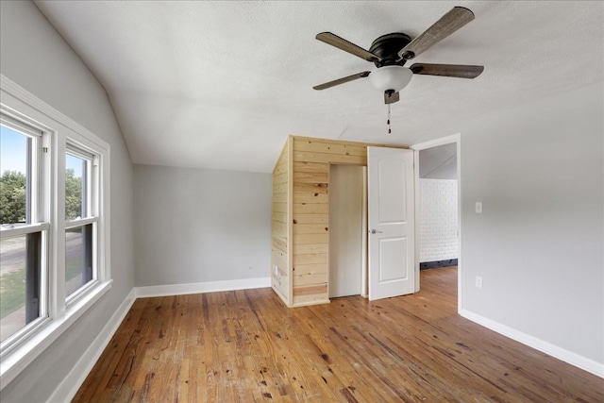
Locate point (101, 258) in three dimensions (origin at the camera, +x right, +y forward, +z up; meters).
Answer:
(-1.79, 2.31, -0.51)

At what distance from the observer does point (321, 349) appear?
7.38 feet

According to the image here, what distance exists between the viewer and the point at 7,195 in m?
1.28

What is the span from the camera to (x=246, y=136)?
3115 millimetres

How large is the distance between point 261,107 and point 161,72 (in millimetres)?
910

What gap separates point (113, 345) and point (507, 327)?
366cm

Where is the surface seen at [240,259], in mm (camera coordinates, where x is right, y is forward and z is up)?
(-924, 3861, -861)

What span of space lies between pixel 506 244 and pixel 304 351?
2.19 metres

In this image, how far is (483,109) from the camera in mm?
2613

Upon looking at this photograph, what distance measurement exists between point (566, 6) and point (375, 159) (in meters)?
2.18

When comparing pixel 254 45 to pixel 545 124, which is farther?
pixel 545 124

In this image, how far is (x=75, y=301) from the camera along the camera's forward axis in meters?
1.88

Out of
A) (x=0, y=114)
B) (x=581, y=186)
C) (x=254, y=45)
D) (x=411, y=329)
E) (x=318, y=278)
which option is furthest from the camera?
(x=318, y=278)

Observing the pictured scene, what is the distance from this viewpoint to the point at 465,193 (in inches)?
116

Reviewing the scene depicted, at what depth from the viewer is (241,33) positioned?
1.55m

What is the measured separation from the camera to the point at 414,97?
7.92 feet

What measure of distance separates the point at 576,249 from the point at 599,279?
0.80ft

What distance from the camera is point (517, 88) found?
7.07 feet

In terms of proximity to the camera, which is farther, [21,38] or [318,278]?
[318,278]

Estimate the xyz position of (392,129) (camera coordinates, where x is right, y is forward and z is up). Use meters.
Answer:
(1.13, 3.25, 0.90)

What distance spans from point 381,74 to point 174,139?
2.49 metres

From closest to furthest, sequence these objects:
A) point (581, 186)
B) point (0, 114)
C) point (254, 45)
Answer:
point (0, 114), point (254, 45), point (581, 186)
